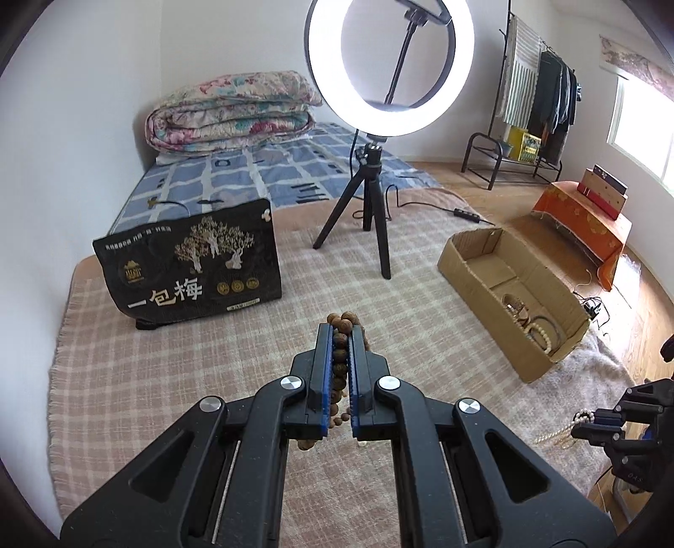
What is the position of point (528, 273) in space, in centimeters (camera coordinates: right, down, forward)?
(35.4, 1.4, 38.8)

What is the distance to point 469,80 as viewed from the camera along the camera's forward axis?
4.974 feet

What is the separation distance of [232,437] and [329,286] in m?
0.32

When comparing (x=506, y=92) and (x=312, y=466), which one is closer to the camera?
(x=312, y=466)

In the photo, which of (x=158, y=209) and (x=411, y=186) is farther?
(x=411, y=186)

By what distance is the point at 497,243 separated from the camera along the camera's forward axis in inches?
17.65

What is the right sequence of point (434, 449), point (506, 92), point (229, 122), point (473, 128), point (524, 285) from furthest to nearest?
point (473, 128) > point (506, 92) > point (229, 122) > point (524, 285) > point (434, 449)

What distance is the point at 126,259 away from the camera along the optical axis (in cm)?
23.2

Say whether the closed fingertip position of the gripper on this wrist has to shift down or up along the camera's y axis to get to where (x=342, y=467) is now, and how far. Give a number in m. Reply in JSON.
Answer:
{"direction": "down", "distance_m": 0.160}

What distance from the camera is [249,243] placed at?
0.961 feet

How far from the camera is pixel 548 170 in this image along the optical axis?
221.5 centimetres

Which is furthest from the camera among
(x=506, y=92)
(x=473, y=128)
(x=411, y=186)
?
(x=473, y=128)

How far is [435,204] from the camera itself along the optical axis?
610 mm

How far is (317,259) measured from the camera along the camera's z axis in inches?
16.68

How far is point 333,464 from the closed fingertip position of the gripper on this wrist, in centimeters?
17.2

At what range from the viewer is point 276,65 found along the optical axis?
1.11 metres

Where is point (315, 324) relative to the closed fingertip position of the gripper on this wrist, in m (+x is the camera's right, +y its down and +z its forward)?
(-0.029, 0.040, 0.196)

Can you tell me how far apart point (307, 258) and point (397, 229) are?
20.0 centimetres

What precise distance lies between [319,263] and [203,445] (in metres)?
0.37

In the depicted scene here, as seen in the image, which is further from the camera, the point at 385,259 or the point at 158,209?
the point at 158,209

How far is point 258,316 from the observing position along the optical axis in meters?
0.33

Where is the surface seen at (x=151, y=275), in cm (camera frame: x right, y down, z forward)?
(-22.7, 1.1, 25.6)

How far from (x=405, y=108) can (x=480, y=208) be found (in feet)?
4.40

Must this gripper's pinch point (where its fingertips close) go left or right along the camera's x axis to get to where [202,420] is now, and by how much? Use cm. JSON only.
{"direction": "left", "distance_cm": 3.8}

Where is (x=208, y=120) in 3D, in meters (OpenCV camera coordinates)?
(-0.502, -0.563, 0.803)

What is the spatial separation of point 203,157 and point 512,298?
108.0cm

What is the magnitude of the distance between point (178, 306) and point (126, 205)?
60.3cm
